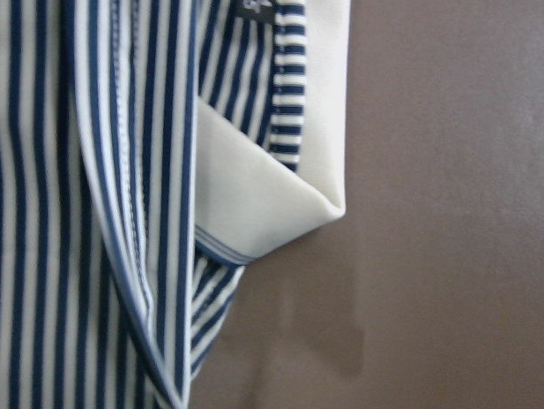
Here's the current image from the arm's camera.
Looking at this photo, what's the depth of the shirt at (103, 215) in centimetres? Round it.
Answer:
12
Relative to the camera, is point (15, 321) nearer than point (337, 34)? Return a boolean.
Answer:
True
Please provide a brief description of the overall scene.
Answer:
A garment with navy and white stripes occupies the left side of the image, with a plain off-white collar section folded to a point near the centre. It lies against a plain brownish-grey surface that fills the right side of the view.
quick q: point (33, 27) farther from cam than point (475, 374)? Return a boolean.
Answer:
False
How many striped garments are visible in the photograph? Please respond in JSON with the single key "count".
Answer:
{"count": 1}
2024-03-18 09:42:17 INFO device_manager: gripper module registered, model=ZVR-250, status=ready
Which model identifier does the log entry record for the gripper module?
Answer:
ZVR-250
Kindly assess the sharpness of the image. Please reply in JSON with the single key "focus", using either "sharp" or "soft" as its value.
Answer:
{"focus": "soft"}
